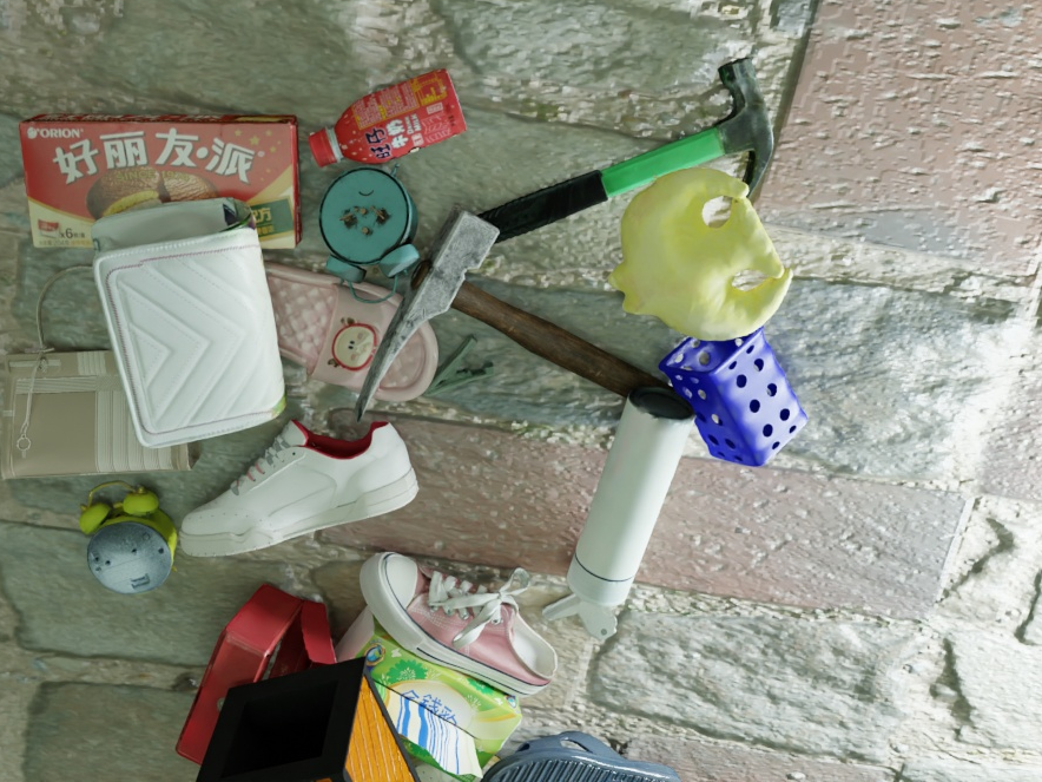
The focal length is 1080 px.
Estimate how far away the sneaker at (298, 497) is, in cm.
105.6
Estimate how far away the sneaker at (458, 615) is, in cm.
110.2
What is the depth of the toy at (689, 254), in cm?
98.5
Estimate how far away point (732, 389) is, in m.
0.999
